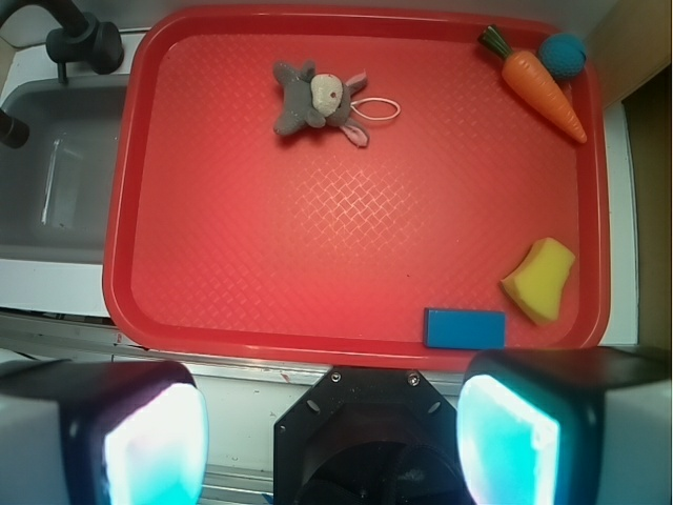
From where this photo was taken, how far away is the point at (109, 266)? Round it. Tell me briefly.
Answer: 0.31 m from the camera.
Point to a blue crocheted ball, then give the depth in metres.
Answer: (564, 55), 0.28 m
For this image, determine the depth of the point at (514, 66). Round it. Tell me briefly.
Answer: About 0.29 m.
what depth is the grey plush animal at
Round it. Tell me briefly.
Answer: Maybe 0.29 m.
